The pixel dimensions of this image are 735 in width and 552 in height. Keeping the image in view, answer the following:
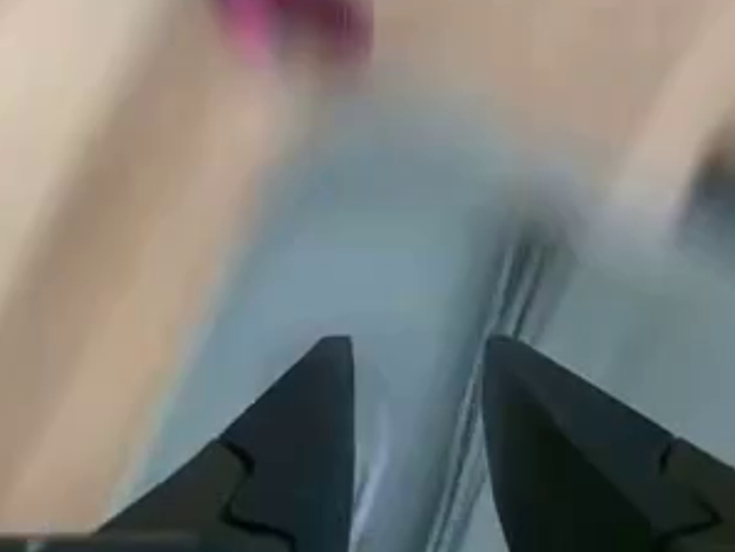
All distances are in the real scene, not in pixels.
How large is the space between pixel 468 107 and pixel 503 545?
13.3 cm

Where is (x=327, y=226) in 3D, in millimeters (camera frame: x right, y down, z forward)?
(-12, -15, 234)

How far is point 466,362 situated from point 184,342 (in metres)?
0.086

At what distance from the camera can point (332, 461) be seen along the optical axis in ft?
0.256

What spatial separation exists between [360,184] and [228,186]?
38mm

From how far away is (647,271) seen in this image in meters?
0.259

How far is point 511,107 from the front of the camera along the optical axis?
23.8cm

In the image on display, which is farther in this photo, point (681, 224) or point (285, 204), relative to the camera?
point (681, 224)

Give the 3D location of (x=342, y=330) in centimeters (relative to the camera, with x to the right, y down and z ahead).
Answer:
(-0.8, 1.6, 24.2)

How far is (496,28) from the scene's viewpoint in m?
0.232

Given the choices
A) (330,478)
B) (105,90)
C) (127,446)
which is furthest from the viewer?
(127,446)

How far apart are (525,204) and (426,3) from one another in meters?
0.067

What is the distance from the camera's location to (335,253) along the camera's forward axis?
237mm

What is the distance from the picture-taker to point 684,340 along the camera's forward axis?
0.873 feet

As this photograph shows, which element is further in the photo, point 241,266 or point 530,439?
point 241,266

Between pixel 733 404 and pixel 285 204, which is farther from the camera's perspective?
pixel 733 404

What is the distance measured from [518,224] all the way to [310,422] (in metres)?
0.176

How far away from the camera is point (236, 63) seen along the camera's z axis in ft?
0.720

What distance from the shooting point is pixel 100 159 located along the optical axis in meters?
0.218

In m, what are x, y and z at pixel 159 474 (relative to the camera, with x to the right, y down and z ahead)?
(-0.062, 0.058, 0.240)

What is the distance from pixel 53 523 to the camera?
23.6cm

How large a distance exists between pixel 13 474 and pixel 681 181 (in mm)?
221

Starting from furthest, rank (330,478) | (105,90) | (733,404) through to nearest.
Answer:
1. (733,404)
2. (105,90)
3. (330,478)
